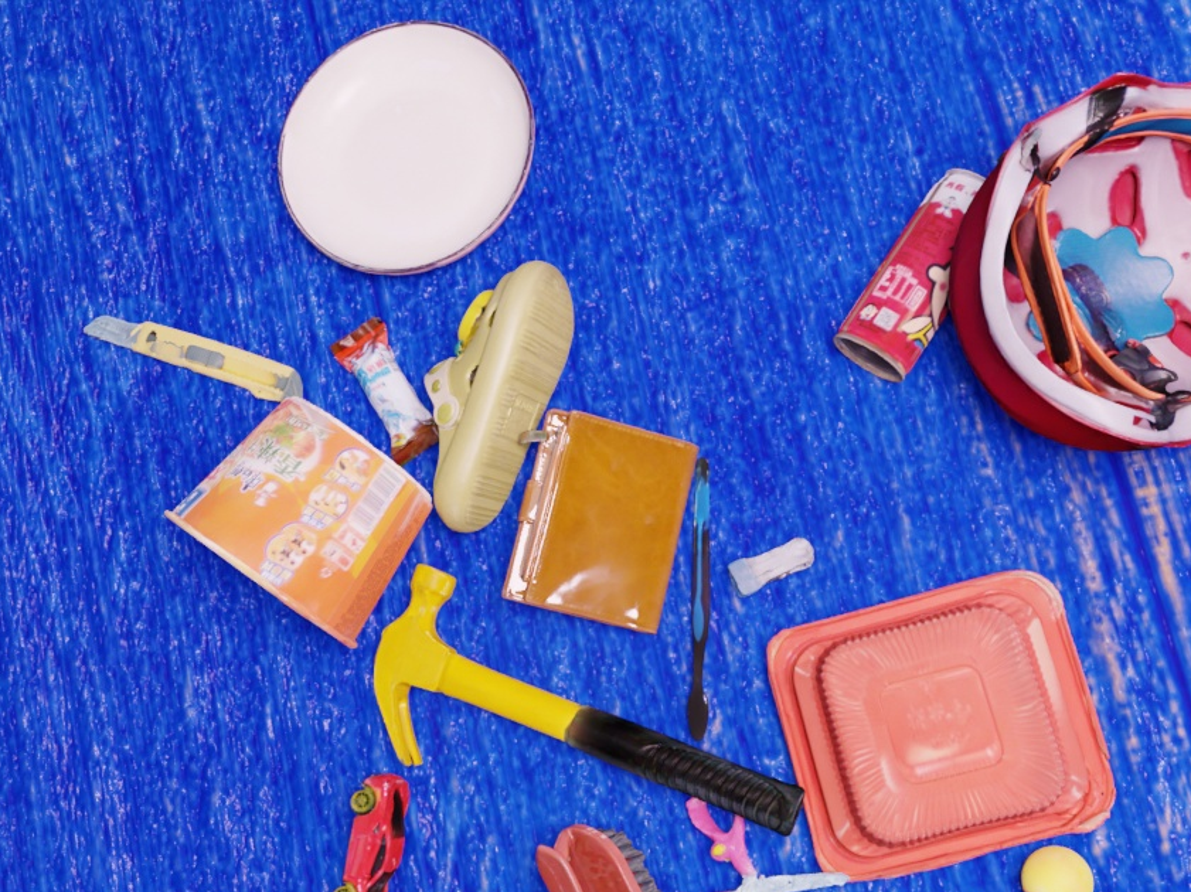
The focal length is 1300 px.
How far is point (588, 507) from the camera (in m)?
0.834
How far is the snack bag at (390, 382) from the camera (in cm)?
91.8
